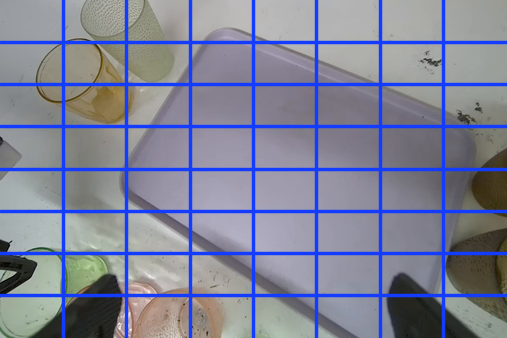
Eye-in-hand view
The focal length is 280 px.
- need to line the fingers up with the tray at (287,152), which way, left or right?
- right
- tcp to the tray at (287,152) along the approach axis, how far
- ~24 cm
